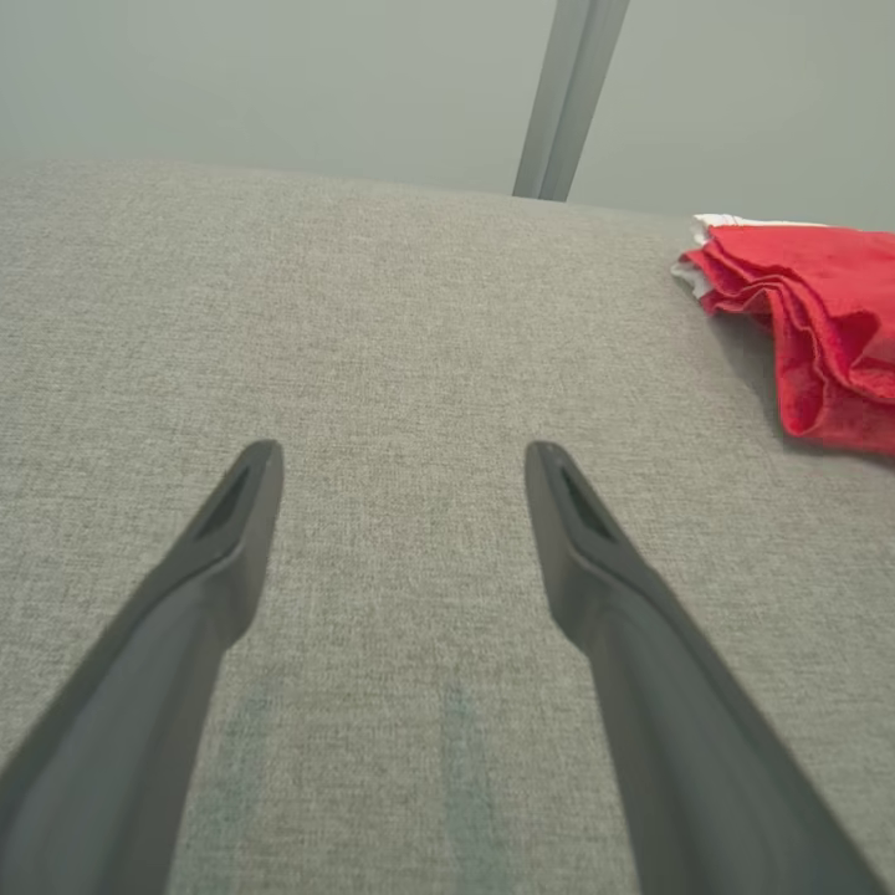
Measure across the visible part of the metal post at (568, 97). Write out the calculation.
Real span: about 6.8 cm
Endpoints: (535, 89), (596, 104)
Span in the image = sqrt((596 - 535)^2 + (104 - 89)^2) = 63 px
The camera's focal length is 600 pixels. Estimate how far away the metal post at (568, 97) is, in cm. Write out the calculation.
Distance = focal length * real span / span in the image = 600 * 6.8 / 63 = 64.8 cm
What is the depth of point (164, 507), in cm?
17.3
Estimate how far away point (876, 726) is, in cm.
15.0
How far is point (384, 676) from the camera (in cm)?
14.7
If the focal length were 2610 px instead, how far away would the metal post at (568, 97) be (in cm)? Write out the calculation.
Distance = focal length * real span / span in the image = 2610 * 6.8 / 63 = 281.7 cm
